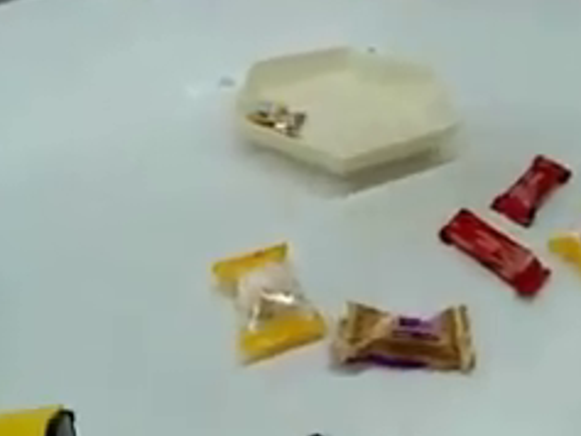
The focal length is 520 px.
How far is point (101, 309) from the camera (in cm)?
30.2
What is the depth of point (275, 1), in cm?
80.4
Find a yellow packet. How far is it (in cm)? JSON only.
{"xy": [280, 319], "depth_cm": 29.9}
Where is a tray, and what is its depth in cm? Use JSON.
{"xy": [373, 106], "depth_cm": 52.1}
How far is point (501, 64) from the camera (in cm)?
65.3
